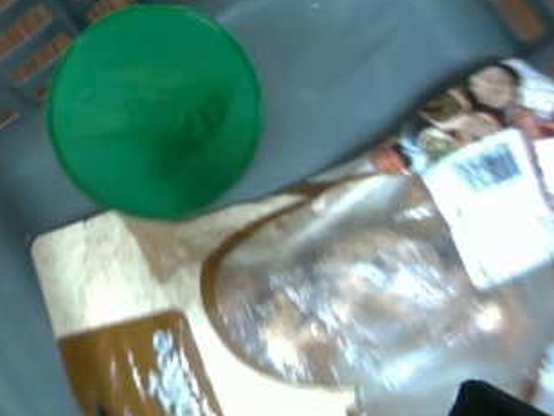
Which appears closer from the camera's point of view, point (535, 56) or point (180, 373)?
point (180, 373)

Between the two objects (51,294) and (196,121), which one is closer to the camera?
(196,121)

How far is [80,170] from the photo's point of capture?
16.5cm

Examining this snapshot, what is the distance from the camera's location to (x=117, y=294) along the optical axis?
0.734 feet

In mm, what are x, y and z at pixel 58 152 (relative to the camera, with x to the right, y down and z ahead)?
(-65, -17, 164)

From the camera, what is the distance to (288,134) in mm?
251

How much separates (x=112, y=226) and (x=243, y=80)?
95 millimetres

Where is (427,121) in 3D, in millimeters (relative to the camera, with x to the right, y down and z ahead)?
(57, -34, 241)

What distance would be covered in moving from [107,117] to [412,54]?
143 mm

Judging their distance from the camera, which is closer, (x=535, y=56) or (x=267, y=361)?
(x=267, y=361)

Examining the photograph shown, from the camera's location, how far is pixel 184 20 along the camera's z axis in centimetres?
16.3

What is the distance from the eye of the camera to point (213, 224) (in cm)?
23.9

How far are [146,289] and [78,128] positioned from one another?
0.079 meters

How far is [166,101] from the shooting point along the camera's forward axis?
0.164 meters

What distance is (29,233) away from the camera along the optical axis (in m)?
0.242

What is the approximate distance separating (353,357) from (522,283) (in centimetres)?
6.8

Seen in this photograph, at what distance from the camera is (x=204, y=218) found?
242mm

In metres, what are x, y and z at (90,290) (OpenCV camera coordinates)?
(-0.075, 0.034, 0.228)

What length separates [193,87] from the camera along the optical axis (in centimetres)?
16.5

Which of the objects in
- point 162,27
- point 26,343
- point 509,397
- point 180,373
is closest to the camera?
point 509,397

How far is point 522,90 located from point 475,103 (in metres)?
0.017

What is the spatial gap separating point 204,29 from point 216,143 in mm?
32

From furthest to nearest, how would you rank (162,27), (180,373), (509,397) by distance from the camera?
(180,373) > (162,27) > (509,397)
